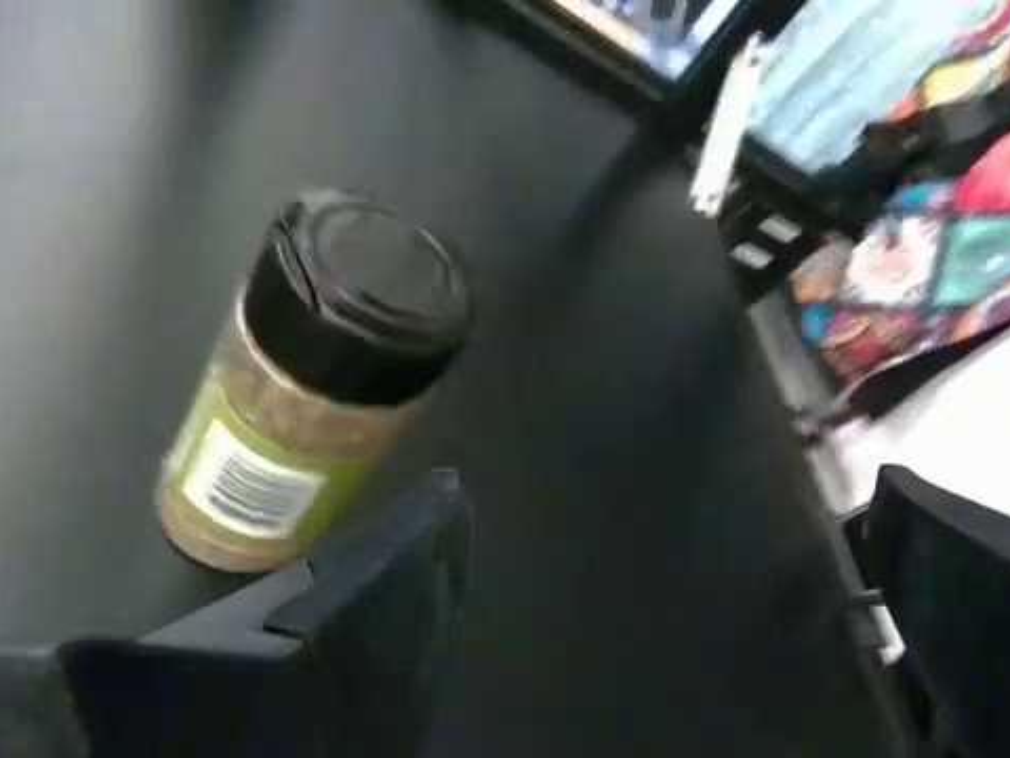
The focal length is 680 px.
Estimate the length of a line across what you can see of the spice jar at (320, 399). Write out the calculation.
True size ≈ 4.3 cm
Endpoints: (215, 347), (394, 436)
Size in pixels = sqrt((394 - 215)^2 + (436 - 347)^2) = 200 px
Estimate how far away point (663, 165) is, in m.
0.56
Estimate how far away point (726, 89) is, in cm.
56.9
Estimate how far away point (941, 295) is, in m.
2.14
